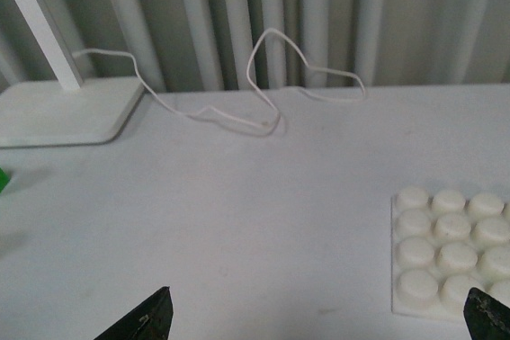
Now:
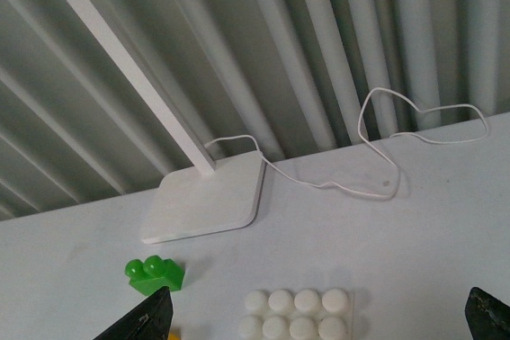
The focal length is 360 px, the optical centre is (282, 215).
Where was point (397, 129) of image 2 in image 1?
[285, 83]
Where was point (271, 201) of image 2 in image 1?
[140, 125]
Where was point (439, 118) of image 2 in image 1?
[325, 81]
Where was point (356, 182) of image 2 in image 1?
[236, 119]
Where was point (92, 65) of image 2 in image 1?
out of view
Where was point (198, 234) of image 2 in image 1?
[40, 144]
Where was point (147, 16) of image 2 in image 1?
out of view
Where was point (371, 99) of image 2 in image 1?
[265, 43]
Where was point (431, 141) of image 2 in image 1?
[314, 96]
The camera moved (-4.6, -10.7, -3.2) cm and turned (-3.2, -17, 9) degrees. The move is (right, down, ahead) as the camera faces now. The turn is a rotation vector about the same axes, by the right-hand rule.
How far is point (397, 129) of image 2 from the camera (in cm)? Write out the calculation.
Same point in image 1: (285, 83)
Lens distortion: small
Without the rotation = (285, 83) rotated by (3.2, 17, -9) degrees = (372, 46)
Parallax in y = 46 - 129 = -83 px
Pixels from centre = 46 - 215 = -169 px
Depth = (focal length * move down - pixels from centre * move ahead) / parallax = (360 * (-10.7) - (-169) * (-3.2)) / (-83) = (-3852 - 540.8) / (-83) = -4392.8 / (-83) = 52.9 cm
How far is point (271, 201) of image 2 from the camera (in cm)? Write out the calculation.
Same point in image 1: (140, 125)
Lens distortion: small
Without the rotation = (140, 125) rotated by (3.2, 17, -9) degrees = (239, 125)
Parallax in y = 125 - 201 = -76 px
Pixels from centre = 125 - 215 = -90 px
Depth = (focal length * move down - pixels from centre * move ahead) / parallax = (360 * (-10.7) - (-90) * (-3.2)) / (-76) = (-3852 - 288) / (-76) = -4140 / (-76) = 54.5 cm
